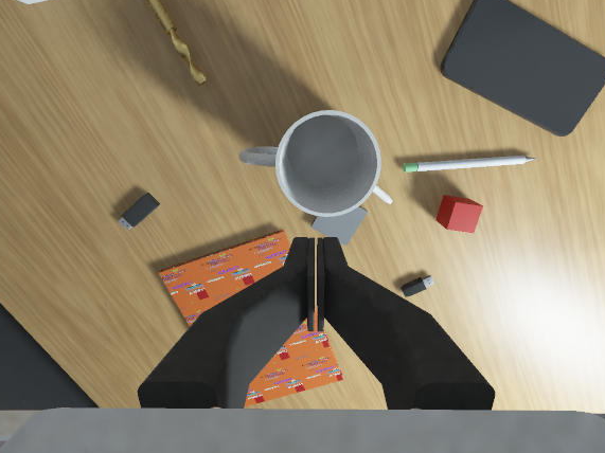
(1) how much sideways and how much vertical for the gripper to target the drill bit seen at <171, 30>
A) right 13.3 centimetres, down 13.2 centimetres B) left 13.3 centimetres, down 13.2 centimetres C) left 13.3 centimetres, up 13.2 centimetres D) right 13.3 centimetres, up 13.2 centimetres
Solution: C
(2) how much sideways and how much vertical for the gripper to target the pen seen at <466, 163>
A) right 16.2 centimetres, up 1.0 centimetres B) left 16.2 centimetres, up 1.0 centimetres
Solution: A
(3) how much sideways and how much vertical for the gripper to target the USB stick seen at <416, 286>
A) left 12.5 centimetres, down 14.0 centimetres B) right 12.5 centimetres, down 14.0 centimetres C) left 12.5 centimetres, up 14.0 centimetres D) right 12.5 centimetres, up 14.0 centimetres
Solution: B
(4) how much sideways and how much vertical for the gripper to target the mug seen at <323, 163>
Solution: Right 0.8 centimetres, up 0.9 centimetres.
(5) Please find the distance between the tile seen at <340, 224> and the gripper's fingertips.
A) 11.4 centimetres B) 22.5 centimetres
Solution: B
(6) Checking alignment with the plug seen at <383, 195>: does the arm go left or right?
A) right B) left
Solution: A
